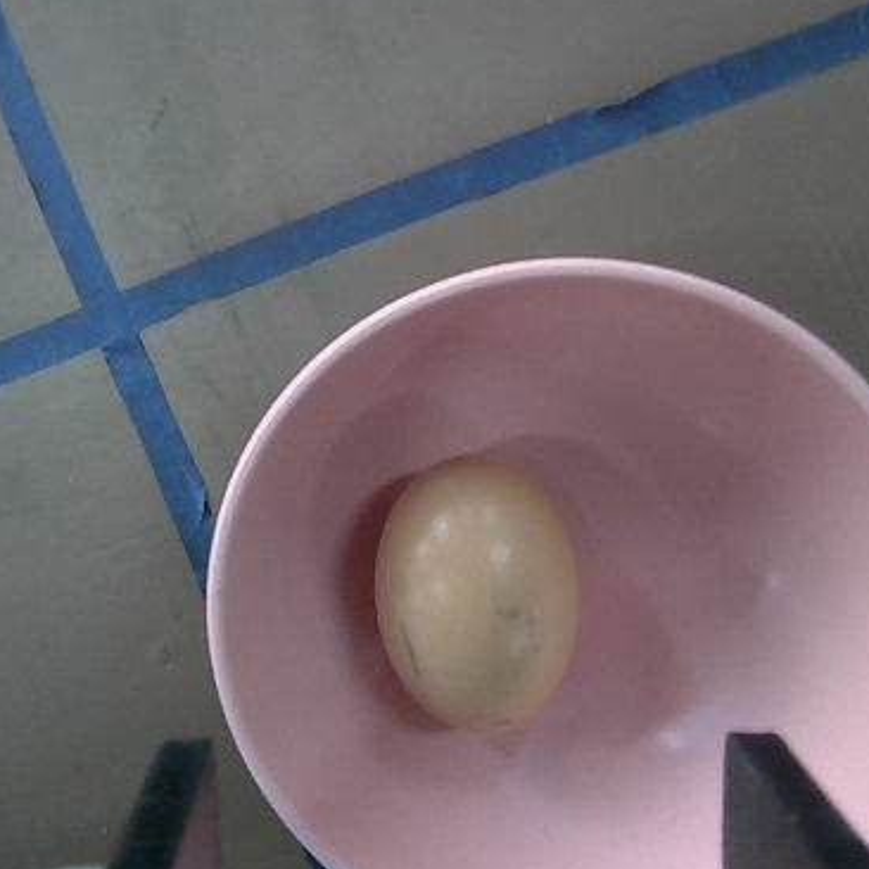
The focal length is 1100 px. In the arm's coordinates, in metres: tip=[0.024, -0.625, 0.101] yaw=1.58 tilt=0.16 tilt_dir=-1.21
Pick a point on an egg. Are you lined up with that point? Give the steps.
Egg: at (476, 575)
Where the gripper would land: (485, 633)
Error right in the picture ≈ -0.002 m
Error up in the picture ≈ 0.011 m
Picture right, in the arm's axes = (cos(yaw), sin(yaw)) = (cos(1.58), sin(1.58)) = (-0.009, 1.000)
Picture up, in the arm's axes = (-sin(yaw), cos(yaw)) = (-1.000, -0.009)
Move = error right × picture right + error up × picture up = -0.002 × (-0.009, 1.000) + 0.011 × (-1.000, -0.009) = (-0.011, -0.002) m
New position = tip + move = (0.024, -0.625) + (-0.011, -0.002) = (0.013, -0.627) m
Distance to move = √((-0.011)² + (-0.002)²) = 0.011 m
Lined up (within 0.02 m)? 0.011 < 0.02, so yes
